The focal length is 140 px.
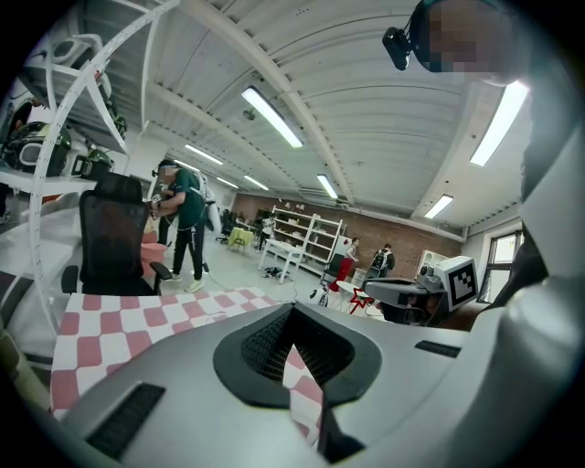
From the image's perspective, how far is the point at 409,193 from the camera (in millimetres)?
2578

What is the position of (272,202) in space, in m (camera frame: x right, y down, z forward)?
(-0.767, -1.345, 5.491)

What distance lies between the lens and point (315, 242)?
4811mm

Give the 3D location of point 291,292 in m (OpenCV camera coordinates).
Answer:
(-0.012, 1.165, 2.671)

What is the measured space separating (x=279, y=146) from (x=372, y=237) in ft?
12.388

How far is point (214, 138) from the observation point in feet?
10.043

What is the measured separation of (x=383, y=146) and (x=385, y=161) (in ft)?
1.269

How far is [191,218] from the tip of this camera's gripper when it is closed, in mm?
1736

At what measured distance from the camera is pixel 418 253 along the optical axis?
329.9 centimetres

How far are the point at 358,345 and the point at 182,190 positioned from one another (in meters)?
1.750

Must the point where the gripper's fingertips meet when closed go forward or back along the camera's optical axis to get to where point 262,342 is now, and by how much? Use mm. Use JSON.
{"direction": "back", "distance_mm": 42}

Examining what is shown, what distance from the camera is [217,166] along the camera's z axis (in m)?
4.870

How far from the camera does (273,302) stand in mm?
670

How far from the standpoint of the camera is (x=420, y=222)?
129.04 inches

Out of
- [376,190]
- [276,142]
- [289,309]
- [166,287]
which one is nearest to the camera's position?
[289,309]

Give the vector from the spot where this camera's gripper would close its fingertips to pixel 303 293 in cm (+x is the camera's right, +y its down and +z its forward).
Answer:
(23.3, 119.9, 270.9)

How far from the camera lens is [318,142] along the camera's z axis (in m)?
2.026

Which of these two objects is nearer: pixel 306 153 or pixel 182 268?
pixel 182 268

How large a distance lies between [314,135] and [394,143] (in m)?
1.234

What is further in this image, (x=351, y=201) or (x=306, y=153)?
(x=351, y=201)

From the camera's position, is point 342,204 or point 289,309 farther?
point 342,204

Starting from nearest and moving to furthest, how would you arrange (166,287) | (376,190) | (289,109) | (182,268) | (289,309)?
1. (289,309)
2. (166,287)
3. (289,109)
4. (182,268)
5. (376,190)

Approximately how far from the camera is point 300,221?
16.696 ft

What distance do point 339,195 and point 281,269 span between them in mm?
2947

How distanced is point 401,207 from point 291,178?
3.580m

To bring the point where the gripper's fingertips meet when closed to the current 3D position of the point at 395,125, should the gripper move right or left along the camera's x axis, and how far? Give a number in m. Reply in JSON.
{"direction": "right", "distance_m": 1.346}

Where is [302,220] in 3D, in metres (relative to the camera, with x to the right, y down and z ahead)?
(0.384, -0.547, 5.072)
